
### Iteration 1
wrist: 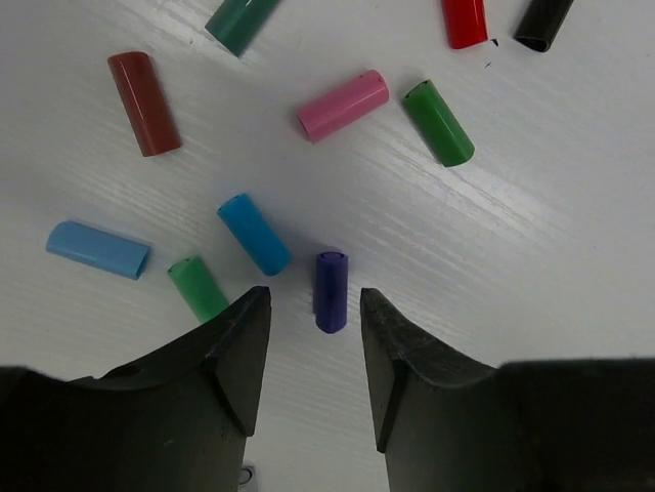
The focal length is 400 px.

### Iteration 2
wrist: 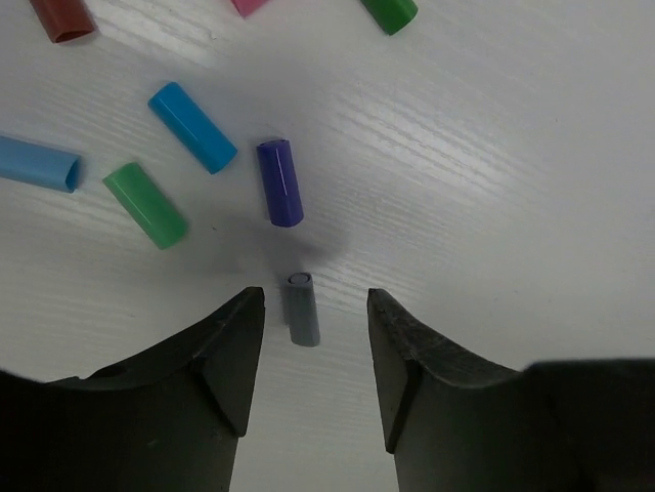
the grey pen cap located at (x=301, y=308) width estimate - 0.5 in
